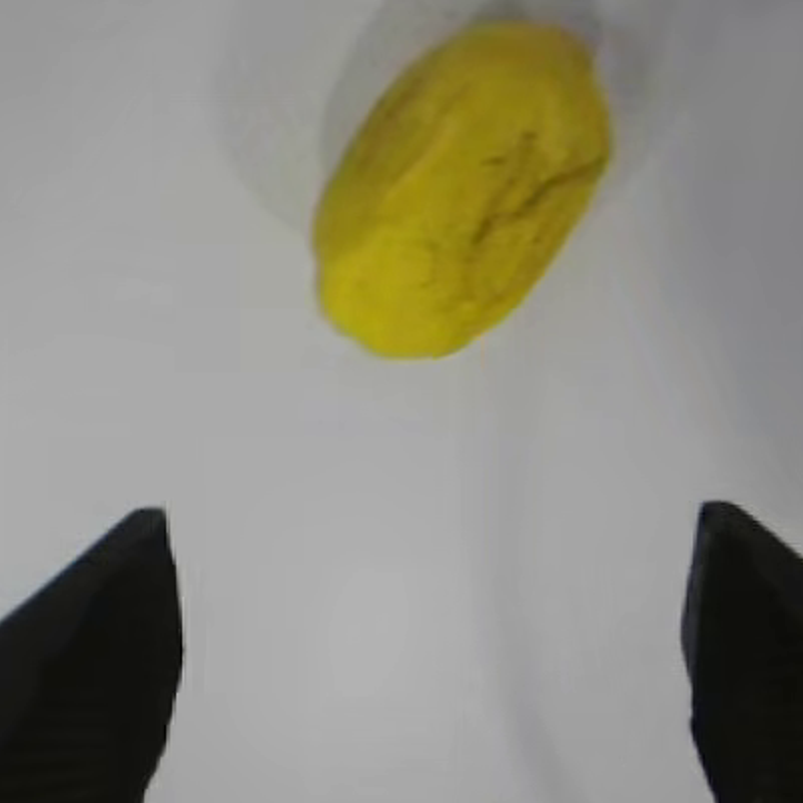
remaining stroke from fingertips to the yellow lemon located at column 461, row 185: 8 centimeters
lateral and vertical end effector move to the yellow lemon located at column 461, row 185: 1 centimeter right, 3 centimeters up
